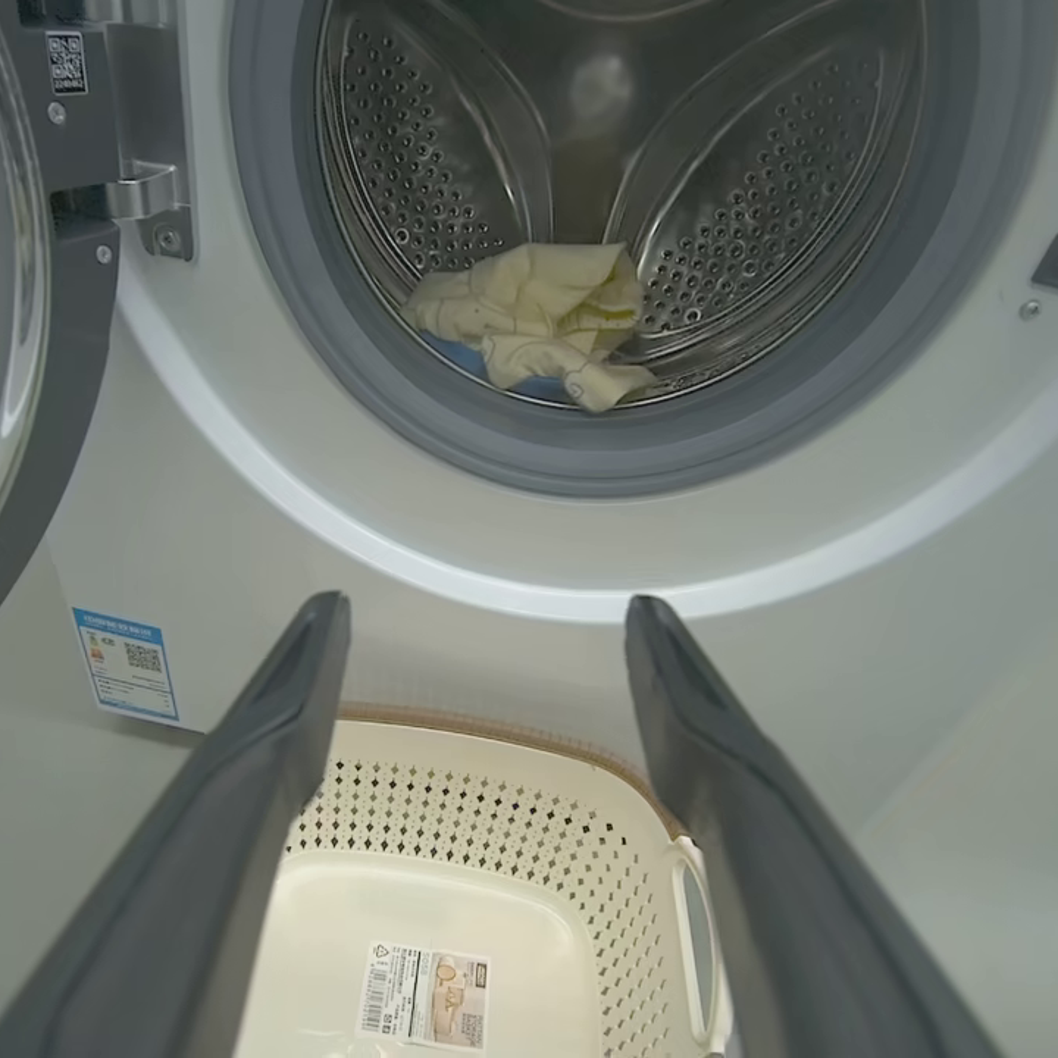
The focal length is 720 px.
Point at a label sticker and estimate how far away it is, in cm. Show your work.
Location: (423, 986)
Opposite edges: (364, 987), (487, 1006)
Size in pixels = √((487 - 364)² + (1006 - 987)²) = 124 px
True size ≈ 7.9 cm
Depth = focal length · true size / size in pixels = 720 · 7.9 / 124 = 45.9 cm
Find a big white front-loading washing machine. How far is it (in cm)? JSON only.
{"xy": [986, 215], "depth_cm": 27.7}
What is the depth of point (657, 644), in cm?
9.0
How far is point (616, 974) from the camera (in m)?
0.441
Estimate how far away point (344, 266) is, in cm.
35.3
